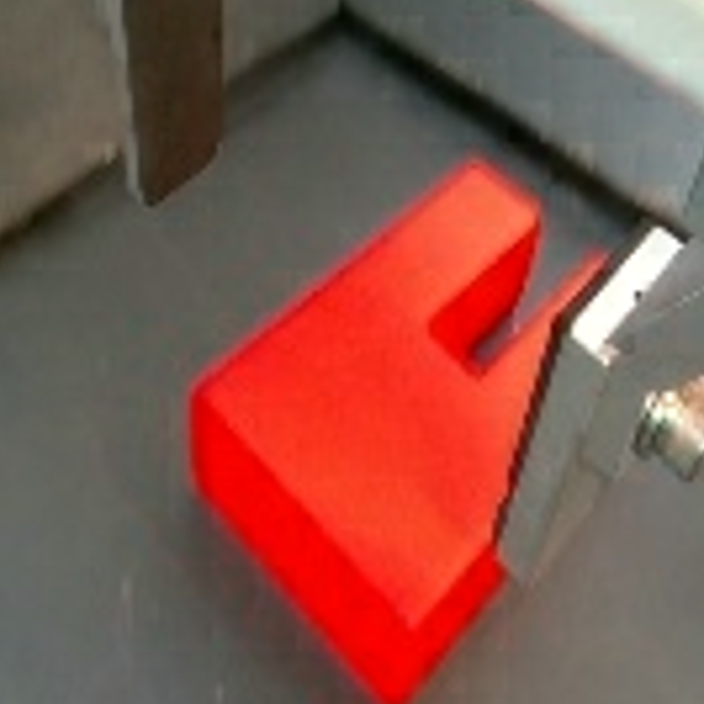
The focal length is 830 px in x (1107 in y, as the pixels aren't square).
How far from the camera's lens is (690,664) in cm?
18.2

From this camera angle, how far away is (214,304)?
22.6cm

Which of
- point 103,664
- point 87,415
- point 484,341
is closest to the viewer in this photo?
point 103,664

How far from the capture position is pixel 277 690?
0.164 m

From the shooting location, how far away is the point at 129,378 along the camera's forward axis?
0.680ft

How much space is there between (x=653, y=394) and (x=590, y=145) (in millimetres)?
174

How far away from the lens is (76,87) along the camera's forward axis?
238mm

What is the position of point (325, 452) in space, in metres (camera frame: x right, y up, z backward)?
(-0.006, -0.016, -0.170)

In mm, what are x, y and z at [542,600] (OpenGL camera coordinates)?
(42, -42, -186)

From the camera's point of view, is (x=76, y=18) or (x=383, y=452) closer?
(x=383, y=452)

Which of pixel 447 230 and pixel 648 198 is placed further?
pixel 648 198

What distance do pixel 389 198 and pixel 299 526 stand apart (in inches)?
4.63

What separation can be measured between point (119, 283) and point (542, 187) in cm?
13.6

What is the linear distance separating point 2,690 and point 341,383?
8.5cm

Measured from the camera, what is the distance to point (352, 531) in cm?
15.9

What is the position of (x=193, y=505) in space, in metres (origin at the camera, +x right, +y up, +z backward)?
(-0.037, -0.027, -0.188)

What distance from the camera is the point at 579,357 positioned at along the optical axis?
10.7cm

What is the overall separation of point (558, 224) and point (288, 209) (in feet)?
0.273

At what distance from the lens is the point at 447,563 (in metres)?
0.158

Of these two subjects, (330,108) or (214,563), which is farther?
(330,108)

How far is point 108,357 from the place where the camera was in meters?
0.211

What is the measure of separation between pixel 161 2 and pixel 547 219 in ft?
0.495

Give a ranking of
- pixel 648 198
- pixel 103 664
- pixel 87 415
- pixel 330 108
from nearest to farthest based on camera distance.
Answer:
pixel 103 664 → pixel 87 415 → pixel 648 198 → pixel 330 108
